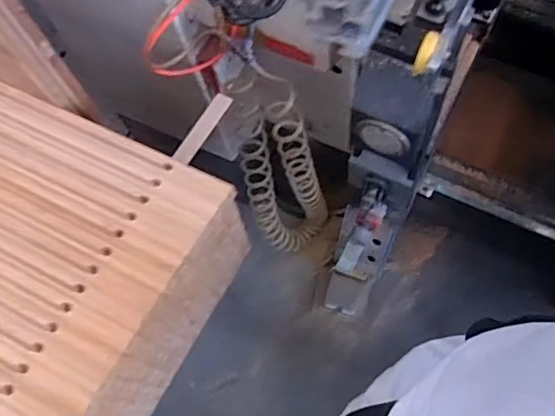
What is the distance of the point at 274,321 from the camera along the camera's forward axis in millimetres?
1511

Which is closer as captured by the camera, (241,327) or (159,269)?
(159,269)

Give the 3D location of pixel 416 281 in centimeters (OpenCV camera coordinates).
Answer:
(39.2, 20.6, 153.7)

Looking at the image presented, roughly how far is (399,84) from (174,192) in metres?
0.33

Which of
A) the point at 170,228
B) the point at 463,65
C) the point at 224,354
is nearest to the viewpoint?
the point at 170,228

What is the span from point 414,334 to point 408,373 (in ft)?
3.51

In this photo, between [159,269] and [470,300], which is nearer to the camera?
[159,269]

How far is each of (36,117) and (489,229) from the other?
3.734 ft

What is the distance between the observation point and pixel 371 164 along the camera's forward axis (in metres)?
0.98

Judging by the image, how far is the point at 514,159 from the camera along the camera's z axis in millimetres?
1657

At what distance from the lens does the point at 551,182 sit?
164.3cm

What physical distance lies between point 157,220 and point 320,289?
0.95 m

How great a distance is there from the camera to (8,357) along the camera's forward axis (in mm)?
604

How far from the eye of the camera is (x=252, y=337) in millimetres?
1492

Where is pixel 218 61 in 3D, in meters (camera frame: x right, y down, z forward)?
(-0.102, -0.256, 0.966)

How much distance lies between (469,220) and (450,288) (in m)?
0.22

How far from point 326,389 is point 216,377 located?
29.1 cm

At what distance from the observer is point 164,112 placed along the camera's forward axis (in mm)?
1296

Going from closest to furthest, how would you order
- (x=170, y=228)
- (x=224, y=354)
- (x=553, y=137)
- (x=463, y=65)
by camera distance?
(x=170, y=228), (x=463, y=65), (x=224, y=354), (x=553, y=137)

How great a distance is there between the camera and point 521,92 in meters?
1.61

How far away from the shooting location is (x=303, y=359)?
148.3 centimetres

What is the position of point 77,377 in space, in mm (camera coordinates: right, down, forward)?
(-207, 176, 585)
